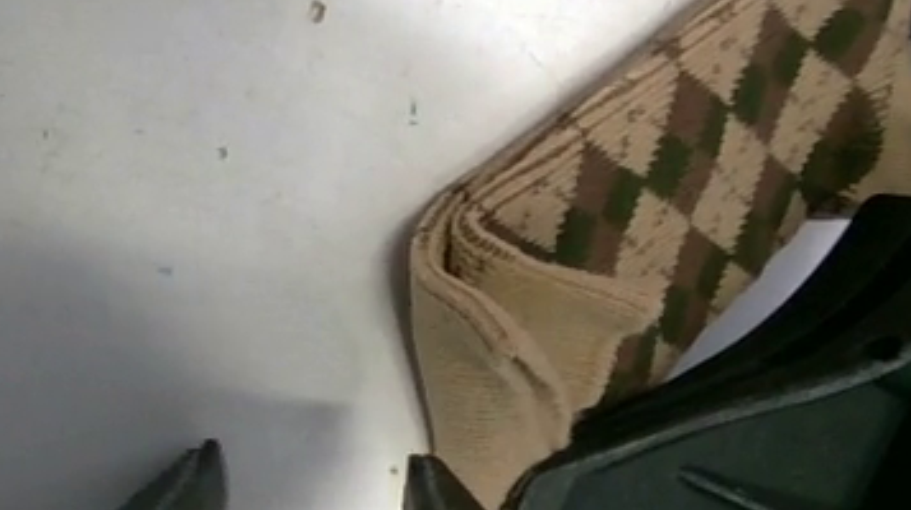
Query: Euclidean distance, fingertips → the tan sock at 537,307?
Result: 4.8 cm
